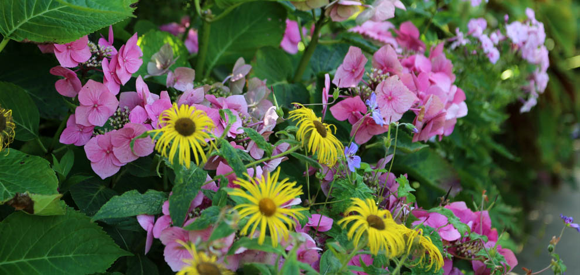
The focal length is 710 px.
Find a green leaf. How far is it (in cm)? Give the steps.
Pixel: (132, 205)
Edges: (92, 216), (166, 198)
Apparent size = sqrt((166 - 92)^2 + (216 - 198)^2) = 76 px
True size ≈ 6.0 cm
Distance = focal length * true size / apparent size = 710 * 6.0 / 76 = 56.1 cm
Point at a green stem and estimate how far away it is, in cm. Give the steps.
Pixel: (309, 50)
Edges: (295, 82), (323, 13)
Apparent size = sqrt((323 - 295)^2 + (82 - 13)^2) = 74 px
True size ≈ 8.8 cm
Distance = focal length * true size / apparent size = 710 * 8.8 / 74 = 84.4 cm
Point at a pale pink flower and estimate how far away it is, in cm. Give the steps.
Pixel: (128, 59)
Edges: (122, 83), (136, 33)
Apparent size = sqrt((136 - 122)^2 + (83 - 33)^2) = 52 px
True size ≈ 4.8 cm
Distance = focal length * true size / apparent size = 710 * 4.8 / 52 = 65.5 cm
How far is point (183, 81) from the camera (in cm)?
70.5
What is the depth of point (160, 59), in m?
0.739
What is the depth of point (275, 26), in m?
0.859
